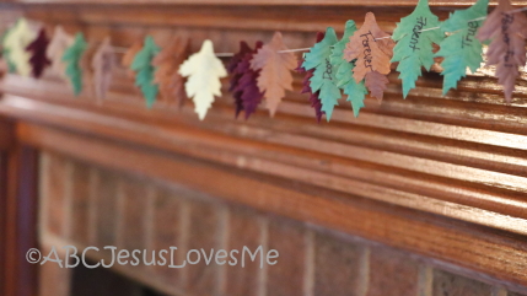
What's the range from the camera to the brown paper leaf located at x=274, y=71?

42.6 inches.

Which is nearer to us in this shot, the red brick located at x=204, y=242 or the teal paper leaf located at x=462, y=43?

The teal paper leaf.

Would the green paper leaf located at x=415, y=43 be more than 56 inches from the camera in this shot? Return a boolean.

False

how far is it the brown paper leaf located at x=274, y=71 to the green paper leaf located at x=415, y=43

9.6 inches.

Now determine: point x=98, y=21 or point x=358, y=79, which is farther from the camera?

Point x=98, y=21.

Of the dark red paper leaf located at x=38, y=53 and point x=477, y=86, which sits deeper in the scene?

The dark red paper leaf located at x=38, y=53.

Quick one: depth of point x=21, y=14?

63.4 inches.

